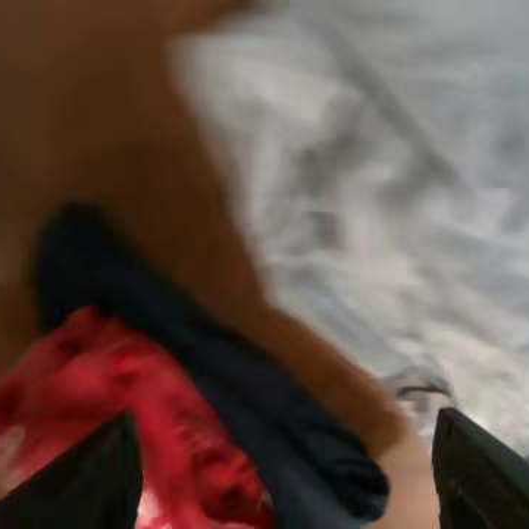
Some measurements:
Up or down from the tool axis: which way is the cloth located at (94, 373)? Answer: down
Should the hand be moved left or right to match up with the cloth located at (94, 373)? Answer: left
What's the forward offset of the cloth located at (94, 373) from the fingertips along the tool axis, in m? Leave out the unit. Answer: 0.140
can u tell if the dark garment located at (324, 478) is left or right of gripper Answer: right
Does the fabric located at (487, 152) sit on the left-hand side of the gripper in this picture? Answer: no
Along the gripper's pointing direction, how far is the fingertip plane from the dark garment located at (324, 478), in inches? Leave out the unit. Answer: 4.8
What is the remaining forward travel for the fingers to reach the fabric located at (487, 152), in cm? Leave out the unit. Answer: 9.7
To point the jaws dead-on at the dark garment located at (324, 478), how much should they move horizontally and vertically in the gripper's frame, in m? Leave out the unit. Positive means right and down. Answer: [0.019, 0.158]
